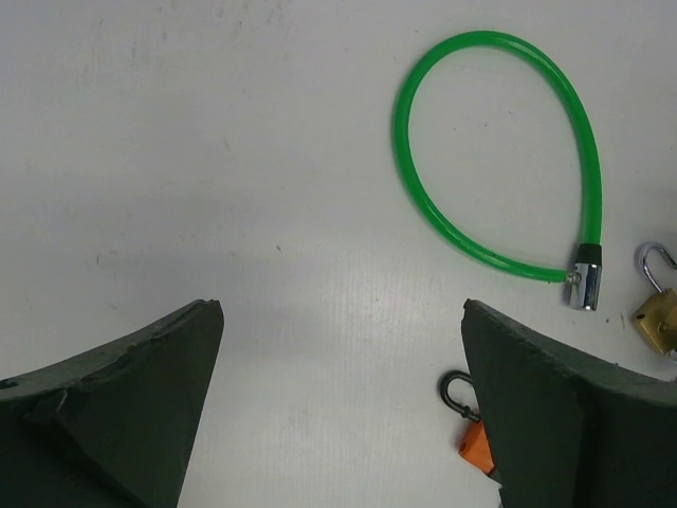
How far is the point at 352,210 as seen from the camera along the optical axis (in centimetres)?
33.7

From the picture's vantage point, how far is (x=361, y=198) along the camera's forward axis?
0.34 m

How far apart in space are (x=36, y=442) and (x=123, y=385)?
2.3 centimetres

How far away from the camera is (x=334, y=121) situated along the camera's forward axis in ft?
1.10

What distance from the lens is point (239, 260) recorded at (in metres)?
0.32

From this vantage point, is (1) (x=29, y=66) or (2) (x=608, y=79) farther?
(2) (x=608, y=79)

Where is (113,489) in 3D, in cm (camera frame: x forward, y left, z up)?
(8.3, 4.6, -4.7)

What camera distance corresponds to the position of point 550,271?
1.166 ft

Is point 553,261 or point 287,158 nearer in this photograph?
point 287,158

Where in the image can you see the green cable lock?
(497, 148)

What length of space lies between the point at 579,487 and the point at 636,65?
1.484 feet

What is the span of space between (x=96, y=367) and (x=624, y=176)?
1.463ft

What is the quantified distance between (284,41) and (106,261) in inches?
8.64

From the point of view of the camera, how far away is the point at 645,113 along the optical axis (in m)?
0.39

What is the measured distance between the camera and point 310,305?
329 millimetres

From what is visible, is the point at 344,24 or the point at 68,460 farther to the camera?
the point at 344,24

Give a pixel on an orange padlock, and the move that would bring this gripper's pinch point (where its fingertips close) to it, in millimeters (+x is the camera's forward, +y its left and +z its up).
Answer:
(476, 445), offset (181, -110, -132)

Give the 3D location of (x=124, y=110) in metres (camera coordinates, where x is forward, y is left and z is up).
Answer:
(0.309, 0.161, 0.111)

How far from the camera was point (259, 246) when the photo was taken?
32.4 centimetres
